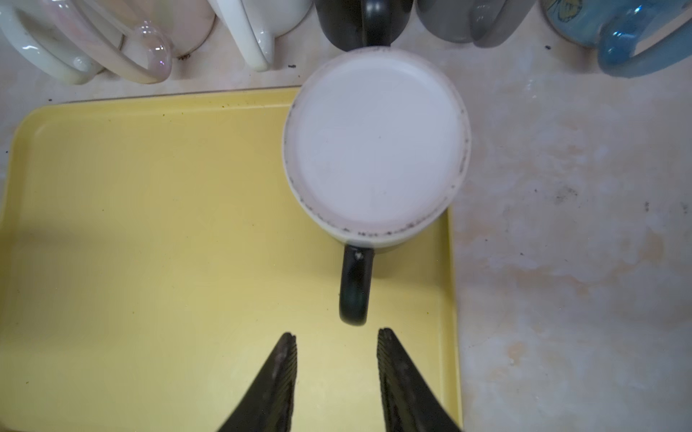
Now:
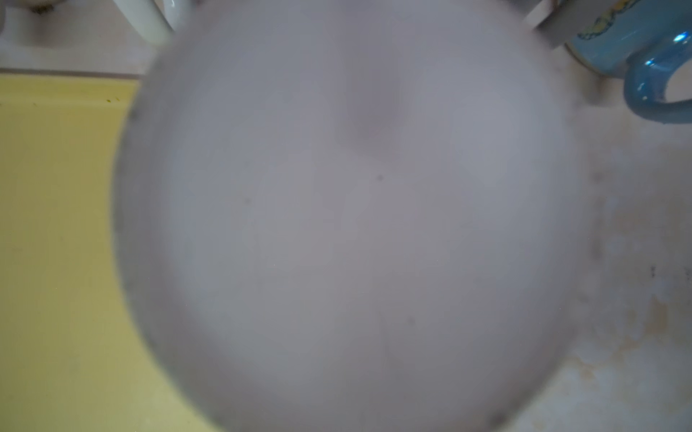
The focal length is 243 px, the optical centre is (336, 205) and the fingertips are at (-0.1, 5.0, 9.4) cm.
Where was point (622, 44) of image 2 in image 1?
[592, 22]
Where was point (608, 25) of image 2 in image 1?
[579, 8]
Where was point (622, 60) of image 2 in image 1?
[596, 34]
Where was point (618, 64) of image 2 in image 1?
[593, 37]
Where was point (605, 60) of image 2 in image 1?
[584, 36]
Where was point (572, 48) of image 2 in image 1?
[558, 29]
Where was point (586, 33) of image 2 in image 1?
[564, 17]
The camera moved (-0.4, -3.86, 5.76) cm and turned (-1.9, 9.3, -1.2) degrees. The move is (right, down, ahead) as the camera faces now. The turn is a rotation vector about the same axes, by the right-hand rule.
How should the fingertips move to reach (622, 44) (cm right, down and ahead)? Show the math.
Match in image 1: (592, 22)
Lens distortion: small
Corrected for the turn = (592, 22) rotated by (1.9, -9.3, 1.2) degrees = (528, 40)
Parallax in x = 528 - 622 = -94 px
Pixels from centre = 528 - 336 = 192 px
Depth = (focal length * move right - pixels from centre * move ahead) / parallax = (243 * (-0.4) - 192 * 5.76) / (-94) = (-97.2 - 1105.92) / (-94) = -1203.12 / (-94) = 12.8 cm
Right of the camera: about 15.2 cm
Down from the camera: about -7.9 cm
Offset = (right, down, depth) - fingertips = (15.2, -7.9, 12.8) - (-0.1, 5.0, 9.4) = (15.3, -12.9, 3.4) cm
Would the fingertips close on that exact spot? no
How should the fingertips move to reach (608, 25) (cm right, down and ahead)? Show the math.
Match in image 1: (579, 8)
Lens distortion: small
Corrected for the turn = (579, 8) rotated by (1.9, -9.3, 1.2) degrees = (519, 26)
Parallax in x = 519 - 608 = -89 px
Pixels from centre = 519 - 336 = 183 px
Depth = (focal length * move right - pixels from centre * move ahead) / parallax = (243 * (-0.4) - 183 * 5.76) / (-89) = (-97.2 - 1054.08) / (-89) = -1151.28 / (-89) = 12.9 cm
Right of the camera: about 14.6 cm
Down from the camera: about -9.0 cm
Offset = (right, down, depth) - fingertips = (14.6, -9.0, 12.9) - (-0.1, 5.0, 9.4) = (14.7, -14.0, 3.5) cm
Would the fingertips close on that exact spot? no
